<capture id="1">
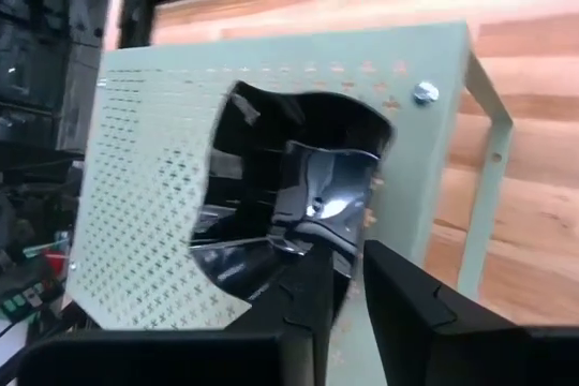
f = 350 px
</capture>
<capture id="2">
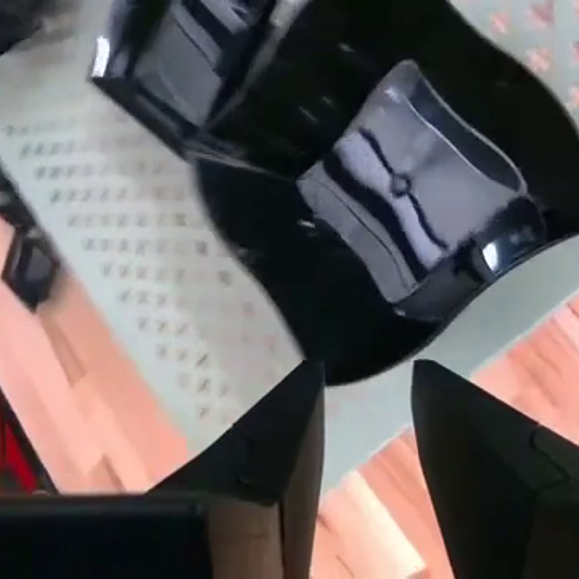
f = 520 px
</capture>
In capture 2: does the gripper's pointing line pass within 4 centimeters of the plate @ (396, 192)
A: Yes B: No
A
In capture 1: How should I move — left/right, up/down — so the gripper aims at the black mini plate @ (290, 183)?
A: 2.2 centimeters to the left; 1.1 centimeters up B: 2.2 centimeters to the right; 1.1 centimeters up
A
